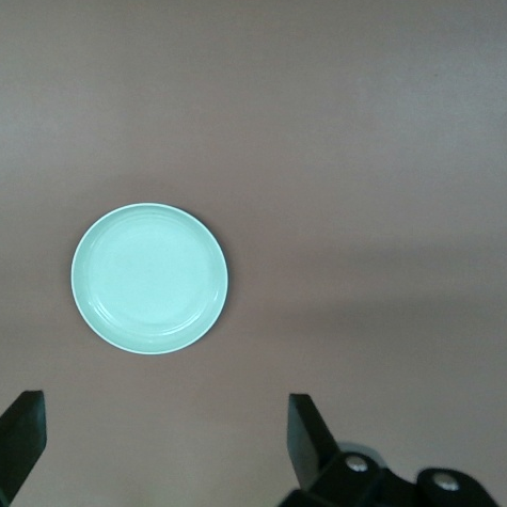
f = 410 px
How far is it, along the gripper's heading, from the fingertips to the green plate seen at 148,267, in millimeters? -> 378 millimeters
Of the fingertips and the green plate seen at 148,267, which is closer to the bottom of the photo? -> the fingertips
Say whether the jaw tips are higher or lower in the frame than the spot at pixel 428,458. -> higher
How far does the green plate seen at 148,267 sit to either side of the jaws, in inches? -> left: 2.0 inches
